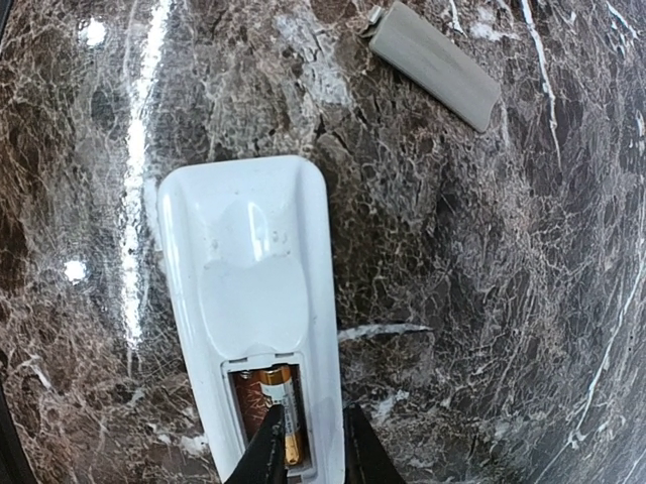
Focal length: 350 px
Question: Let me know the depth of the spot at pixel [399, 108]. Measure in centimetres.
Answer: I'd estimate 11.2 centimetres.

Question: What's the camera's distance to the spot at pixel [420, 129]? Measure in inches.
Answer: I'd say 4.5 inches.

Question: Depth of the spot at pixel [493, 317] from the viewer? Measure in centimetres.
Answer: Close to 13.3 centimetres.

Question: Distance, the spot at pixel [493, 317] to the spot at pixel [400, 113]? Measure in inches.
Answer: About 3.7 inches apart.

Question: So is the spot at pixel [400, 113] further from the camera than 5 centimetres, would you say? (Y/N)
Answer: Y.

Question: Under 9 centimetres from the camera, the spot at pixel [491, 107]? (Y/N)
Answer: N.

